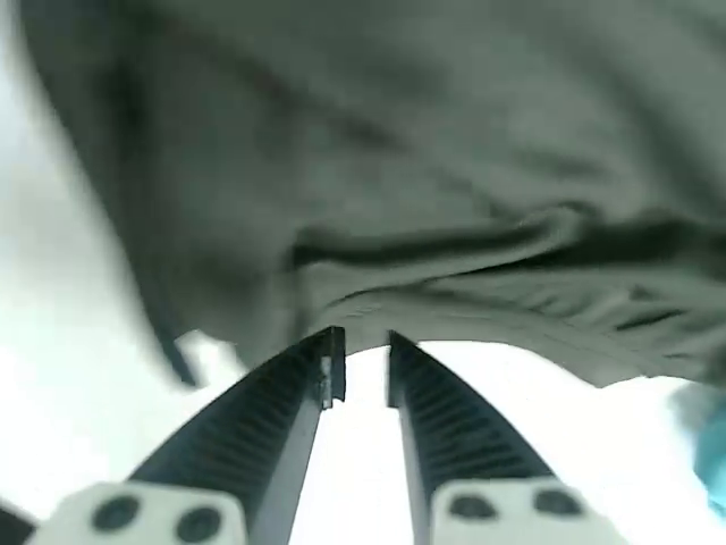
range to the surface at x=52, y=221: 18 centimeters
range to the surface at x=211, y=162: 17 centimeters
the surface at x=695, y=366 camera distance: 19 centimeters
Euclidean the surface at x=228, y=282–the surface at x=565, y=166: 12 centimeters
